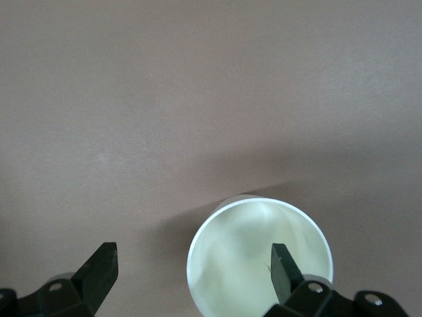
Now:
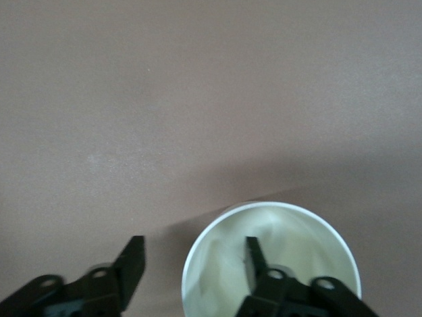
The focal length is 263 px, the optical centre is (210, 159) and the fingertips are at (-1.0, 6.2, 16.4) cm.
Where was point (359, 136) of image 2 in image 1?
[342, 136]
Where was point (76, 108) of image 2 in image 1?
[86, 111]
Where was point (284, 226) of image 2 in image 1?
[274, 217]
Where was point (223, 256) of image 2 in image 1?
[222, 246]
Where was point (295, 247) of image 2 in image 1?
[284, 234]
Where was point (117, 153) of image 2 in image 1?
[124, 151]
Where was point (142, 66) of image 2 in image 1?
[145, 72]
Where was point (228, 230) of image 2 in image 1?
[225, 220]
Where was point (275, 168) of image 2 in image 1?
[267, 164]
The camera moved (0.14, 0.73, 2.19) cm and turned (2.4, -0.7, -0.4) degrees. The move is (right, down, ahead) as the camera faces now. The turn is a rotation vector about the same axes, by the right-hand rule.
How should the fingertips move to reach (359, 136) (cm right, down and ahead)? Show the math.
In image 1: (342, 136)
Lens distortion: small
Corrected for the turn = (342, 136) rotated by (-2.4, 0.7, 0.4) degrees = (346, 148)
Parallax in x = 346 - 359 = -13 px
Pixels from centre = 346 - 210 = 136 px
Depth = (focal length * move right - pixels from centre * move ahead) / parallax = (263 * 0.14 - 136 * 2.19) / (-13) = (36.82 - 297.84) / (-13) = -261.02 / (-13) = 20.1 cm
Right of the camera = (x - centre x) * depth / focal length = (359 - 210) * 20.1 / 263 = 11.4 cm
Down from the camera = (y - centre y) * depth / focal length = (136 - 159) * 20.1 / 263 = -1.8 cm
From the fingertips = (right, down, depth) - fingertips = (11.4, -1.8, 20.1) - (-1.0, 6.2, 16.4) = (12.4, -8.0, 3.7) cm
Between the fingers? no
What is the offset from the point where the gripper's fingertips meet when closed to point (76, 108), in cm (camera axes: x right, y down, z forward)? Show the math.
In image 1: (86, 111)
Lens distortion: small
Corrected for the turn = (86, 111) rotated by (-2.4, 0.7, 0.4) degrees = (91, 122)
Parallax in x = 91 - 76 = 15 px
Pixels from centre = 91 - 210 = -119 px
Depth = (focal length * move right - pixels from centre * move ahead) / parallax = (263 * 0.14 - (-119) * 2.19) / 15 = (36.82 - (-260.61)) / 15 = 297.43 / 15 = 19.8 cm
Right of the camera ≈ -10.2 cm
Down from the camera ≈ -3.9 cm
From the fingertips = (right, down, depth) - fingertips = (-10.2, -3.9, 19.8) - (-1.0, 6.2, 16.4) = (-9.2, -10.1, 3.4) cm
Between the fingers? no
